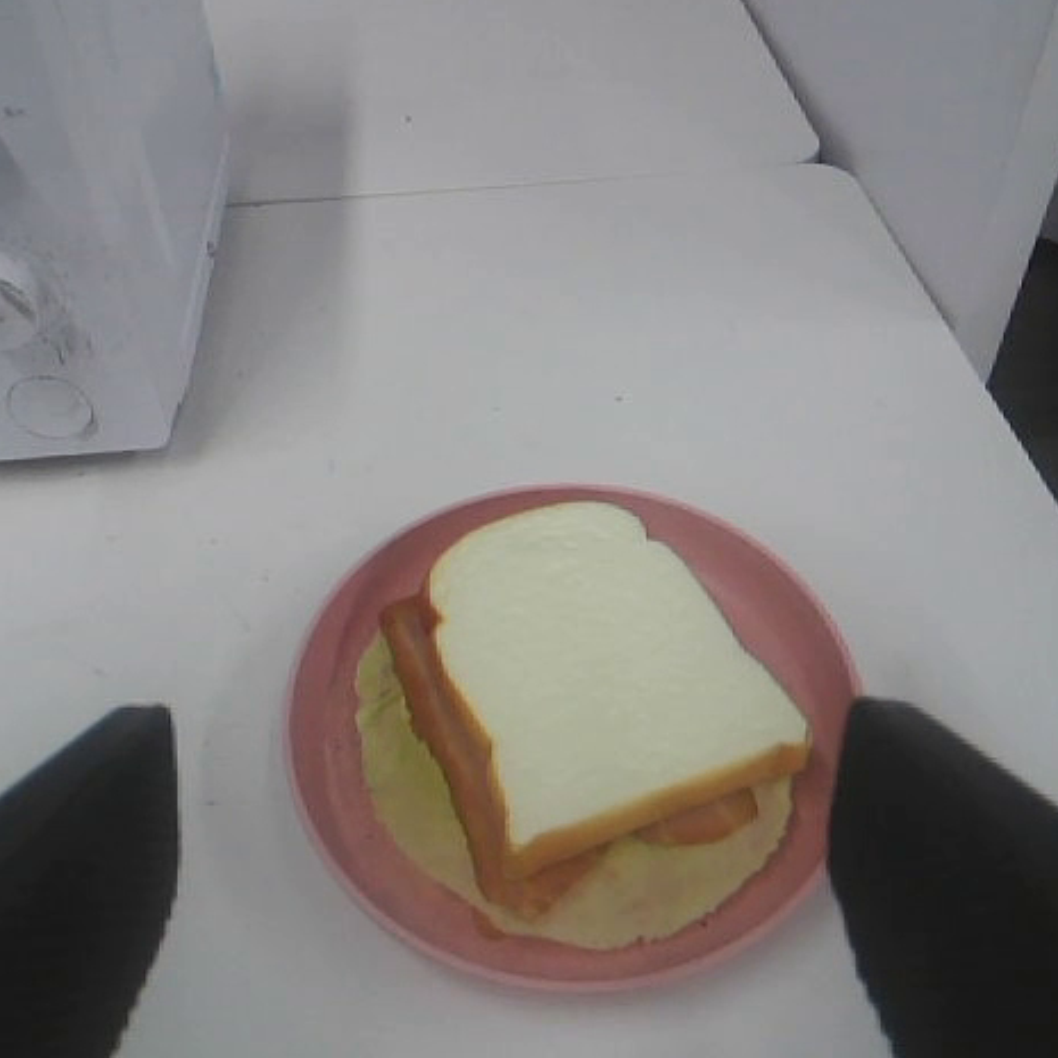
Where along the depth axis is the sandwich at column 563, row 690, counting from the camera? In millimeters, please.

384 mm.

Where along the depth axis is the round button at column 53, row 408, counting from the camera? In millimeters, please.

511 mm.

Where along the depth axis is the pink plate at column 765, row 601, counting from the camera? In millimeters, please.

451 mm.

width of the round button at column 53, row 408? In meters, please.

0.036 m.

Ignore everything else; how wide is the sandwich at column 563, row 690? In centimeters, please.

13.4 cm.

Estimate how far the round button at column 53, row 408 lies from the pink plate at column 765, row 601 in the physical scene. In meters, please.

0.321 m.

